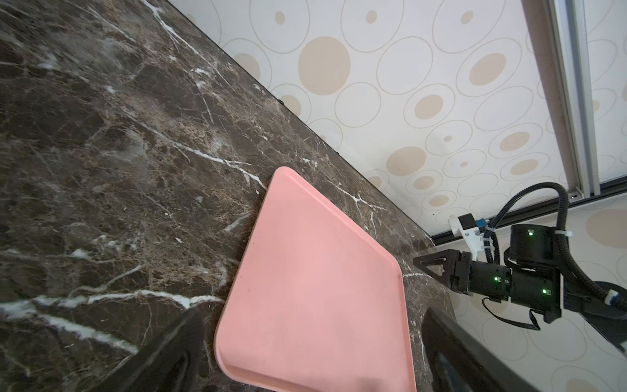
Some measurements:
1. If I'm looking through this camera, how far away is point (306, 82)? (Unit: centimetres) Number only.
46.3
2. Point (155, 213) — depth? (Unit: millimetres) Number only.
217
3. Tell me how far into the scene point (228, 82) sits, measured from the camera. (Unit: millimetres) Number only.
364
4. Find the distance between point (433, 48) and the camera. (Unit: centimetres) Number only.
40.5
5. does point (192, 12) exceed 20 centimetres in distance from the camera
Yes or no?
Yes
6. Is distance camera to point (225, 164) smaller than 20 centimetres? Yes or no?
No
